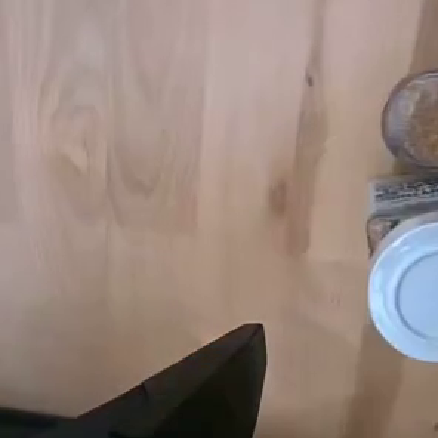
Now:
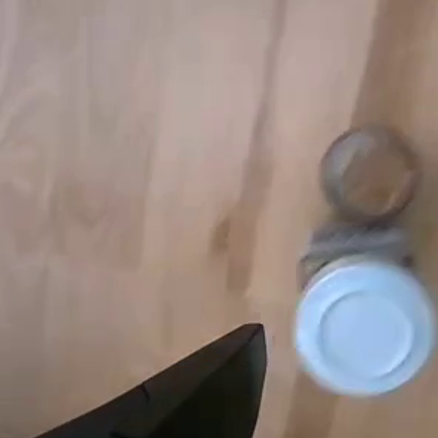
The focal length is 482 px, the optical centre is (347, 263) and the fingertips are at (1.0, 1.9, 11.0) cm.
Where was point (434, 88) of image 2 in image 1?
out of view
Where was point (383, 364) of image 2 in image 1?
out of view
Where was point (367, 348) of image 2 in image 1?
out of view
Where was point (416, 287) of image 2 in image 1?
out of view
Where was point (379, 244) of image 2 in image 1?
out of view
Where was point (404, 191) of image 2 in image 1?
out of view
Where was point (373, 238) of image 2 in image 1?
out of view
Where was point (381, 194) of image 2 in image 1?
out of view
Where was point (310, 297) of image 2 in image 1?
[383, 261]
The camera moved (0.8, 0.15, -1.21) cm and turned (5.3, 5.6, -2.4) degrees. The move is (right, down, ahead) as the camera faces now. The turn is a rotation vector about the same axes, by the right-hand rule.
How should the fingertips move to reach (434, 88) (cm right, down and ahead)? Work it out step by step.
Same point in image 1: out of view, so can't triangulate
Depth by eye ~ 23.5 cm
Right of the camera = (x - centre x) * depth / focal length = (434 - 347) * 23.5 / 482 = 4.2 cm
Down from the camera = (y - centre y) * depth / focal length = (88 - 263) * 23.5 / 482 = -8.5 cm
Offset = (right, down, depth) - fingertips = (4.2, -8.5, 23.5) - (1.0, 1.9, 11.0) = (3.2, -10.4, 12.5) cm
Between the fingers? no
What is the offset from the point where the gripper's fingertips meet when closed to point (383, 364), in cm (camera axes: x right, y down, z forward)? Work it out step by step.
Same point in image 1: out of view, so can't triangulate
Depth by eye ~ 15.1 cm
Right of the camera = (x - centre x) * depth / focal length = (383 - 347) * 15.1 / 482 = 1.1 cm
Down from the camera = (y - centre y) * depth / focal length = (364 - 263) * 15.1 / 482 = 3.2 cm
Offset = (right, down, depth) - fingertips = (1.1, 3.2, 15.1) - (1.0, 1.9, 11.0) = (0.1, 1.3, 4.1) cm
Between the fingers? no
